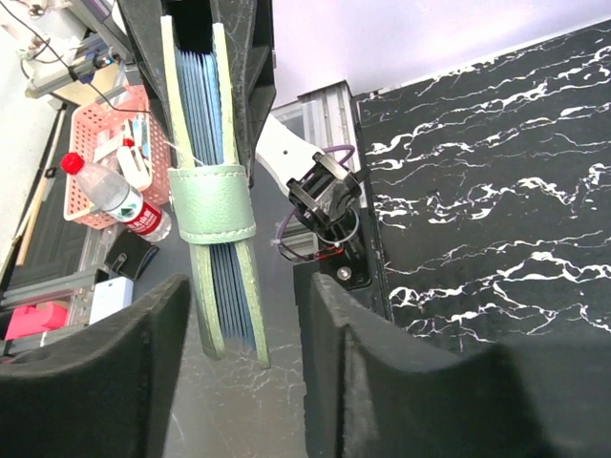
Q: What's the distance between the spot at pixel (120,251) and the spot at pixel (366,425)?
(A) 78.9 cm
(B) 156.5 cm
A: (A)
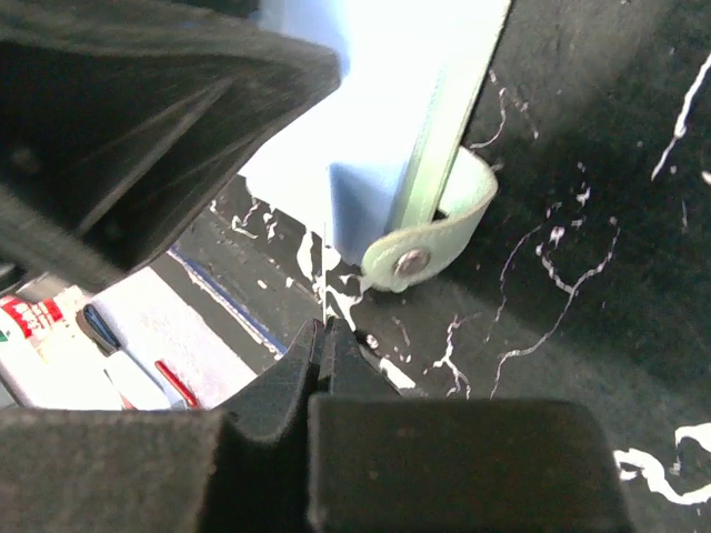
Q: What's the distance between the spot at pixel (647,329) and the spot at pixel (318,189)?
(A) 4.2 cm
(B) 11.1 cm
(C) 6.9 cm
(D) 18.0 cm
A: (B)
